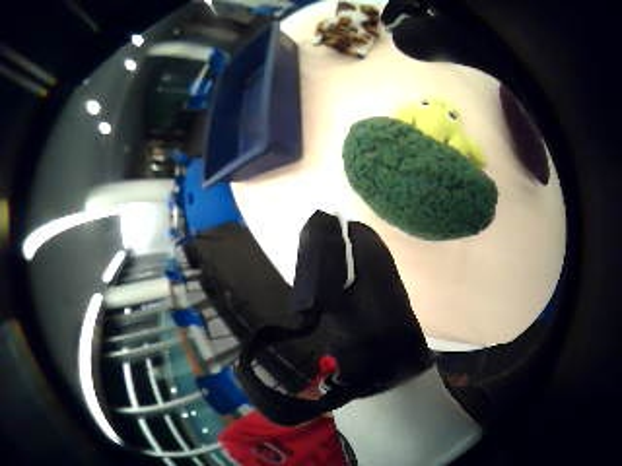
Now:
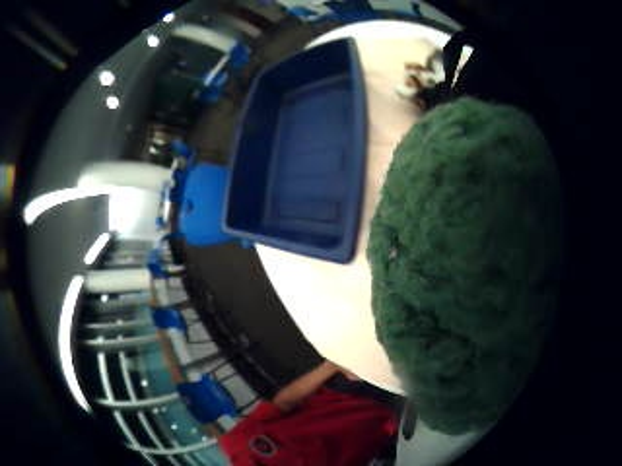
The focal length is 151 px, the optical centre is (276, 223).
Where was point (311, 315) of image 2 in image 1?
[284, 252]
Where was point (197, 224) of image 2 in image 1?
[200, 216]
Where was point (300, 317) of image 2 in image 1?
[276, 258]
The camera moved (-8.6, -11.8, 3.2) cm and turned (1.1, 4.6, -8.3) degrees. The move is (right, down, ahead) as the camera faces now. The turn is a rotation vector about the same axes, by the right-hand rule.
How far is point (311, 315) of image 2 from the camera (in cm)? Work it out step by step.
Same point in image 1: (284, 252)
Lens distortion: too large to triangulate
Estimated depth: about 26.4 cm
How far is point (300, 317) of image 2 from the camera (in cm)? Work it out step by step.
Same point in image 1: (276, 258)
Lens distortion: too large to triangulate
Estimated depth: about 28.0 cm
